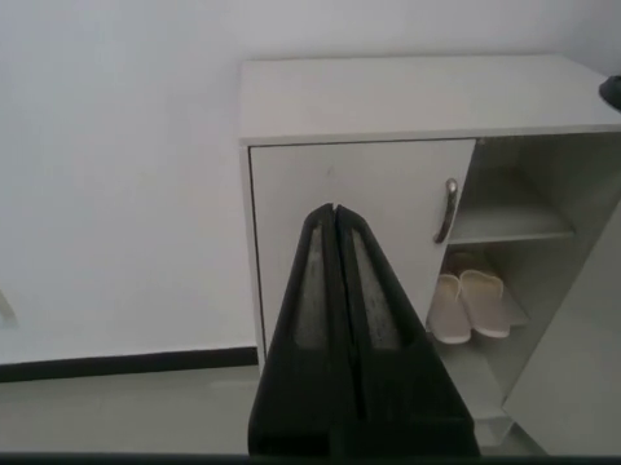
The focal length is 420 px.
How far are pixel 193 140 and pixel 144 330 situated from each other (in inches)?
19.62

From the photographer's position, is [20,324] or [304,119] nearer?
[304,119]

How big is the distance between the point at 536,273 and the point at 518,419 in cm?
29.9

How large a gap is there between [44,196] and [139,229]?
16.6cm

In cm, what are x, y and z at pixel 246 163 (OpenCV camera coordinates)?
(-6.2, -6.6, 40.7)

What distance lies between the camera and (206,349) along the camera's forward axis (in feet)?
3.37

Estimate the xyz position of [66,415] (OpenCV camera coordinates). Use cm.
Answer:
(-56.8, 42.6, 96.1)

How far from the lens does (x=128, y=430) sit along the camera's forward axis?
94.3 cm

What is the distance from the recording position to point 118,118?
0.67 meters

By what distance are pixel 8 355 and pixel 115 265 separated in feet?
1.33

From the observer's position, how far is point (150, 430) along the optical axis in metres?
0.94

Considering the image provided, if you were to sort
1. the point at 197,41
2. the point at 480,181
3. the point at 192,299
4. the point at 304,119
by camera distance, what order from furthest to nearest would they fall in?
the point at 192,299
the point at 480,181
the point at 197,41
the point at 304,119

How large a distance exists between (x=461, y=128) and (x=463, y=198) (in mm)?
309

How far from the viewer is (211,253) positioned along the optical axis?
852 mm

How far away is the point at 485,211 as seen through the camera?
706 mm

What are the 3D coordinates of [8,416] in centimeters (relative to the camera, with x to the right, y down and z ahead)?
(-70.1, 42.8, 95.4)

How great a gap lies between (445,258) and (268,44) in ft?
1.77

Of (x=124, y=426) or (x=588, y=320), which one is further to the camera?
(x=124, y=426)

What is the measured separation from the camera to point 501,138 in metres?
0.78

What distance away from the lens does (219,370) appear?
3.464 ft

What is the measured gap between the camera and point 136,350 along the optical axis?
3.280ft

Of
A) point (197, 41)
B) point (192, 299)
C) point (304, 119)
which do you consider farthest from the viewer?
point (192, 299)

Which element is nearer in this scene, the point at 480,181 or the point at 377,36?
the point at 377,36
